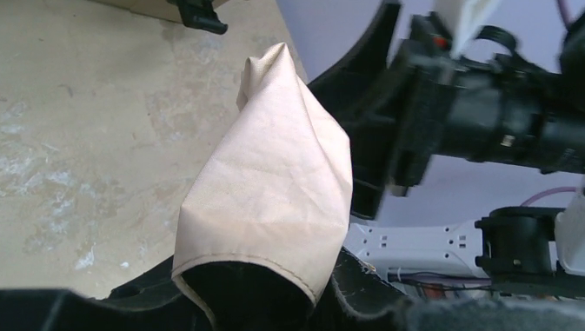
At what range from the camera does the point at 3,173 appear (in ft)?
1.314

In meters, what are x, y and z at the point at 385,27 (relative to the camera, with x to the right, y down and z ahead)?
(0.054, -0.080, 0.213)

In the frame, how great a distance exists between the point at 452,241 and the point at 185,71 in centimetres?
46.1

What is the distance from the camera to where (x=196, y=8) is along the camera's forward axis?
1.486 feet

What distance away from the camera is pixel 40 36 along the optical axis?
0.446m

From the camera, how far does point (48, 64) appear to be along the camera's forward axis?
0.447 meters

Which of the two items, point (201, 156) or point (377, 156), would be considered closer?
point (377, 156)

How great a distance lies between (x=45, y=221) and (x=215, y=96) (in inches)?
12.20

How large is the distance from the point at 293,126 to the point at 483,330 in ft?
0.215

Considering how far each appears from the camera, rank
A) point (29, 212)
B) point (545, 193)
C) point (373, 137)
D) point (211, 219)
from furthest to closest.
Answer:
1. point (545, 193)
2. point (29, 212)
3. point (373, 137)
4. point (211, 219)

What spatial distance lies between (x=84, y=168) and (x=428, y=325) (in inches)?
19.87

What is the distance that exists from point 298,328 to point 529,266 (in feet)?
1.369

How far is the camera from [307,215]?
8.0 centimetres

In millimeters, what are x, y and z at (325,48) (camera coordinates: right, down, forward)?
(70, -248, 782)

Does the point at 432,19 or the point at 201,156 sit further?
the point at 201,156

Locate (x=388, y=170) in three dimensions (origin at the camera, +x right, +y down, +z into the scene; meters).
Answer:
(0.050, 0.003, 0.196)

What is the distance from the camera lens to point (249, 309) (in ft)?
0.269

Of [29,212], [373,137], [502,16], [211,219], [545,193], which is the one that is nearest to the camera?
[211,219]

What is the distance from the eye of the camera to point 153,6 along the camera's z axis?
0.524 m

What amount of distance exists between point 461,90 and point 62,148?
0.444 metres

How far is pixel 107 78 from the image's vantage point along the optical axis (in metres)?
0.498

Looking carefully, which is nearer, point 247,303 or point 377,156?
point 247,303

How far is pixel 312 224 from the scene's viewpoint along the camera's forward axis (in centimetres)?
8.0
